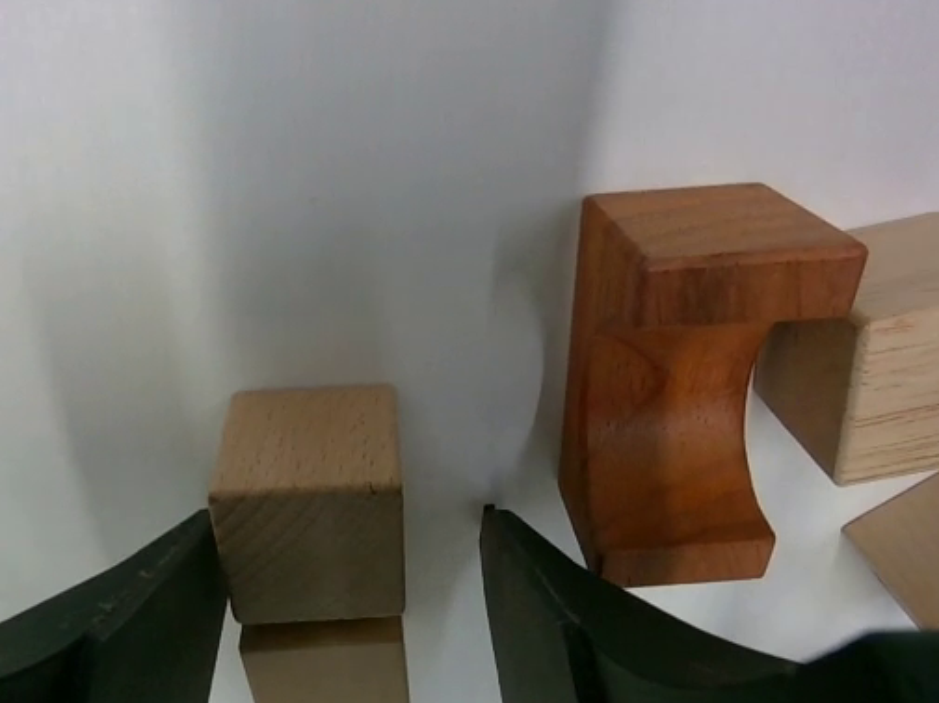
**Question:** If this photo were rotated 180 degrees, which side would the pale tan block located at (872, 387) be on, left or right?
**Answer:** Left.

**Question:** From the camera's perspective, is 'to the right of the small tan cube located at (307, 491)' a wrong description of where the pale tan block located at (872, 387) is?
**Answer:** No.

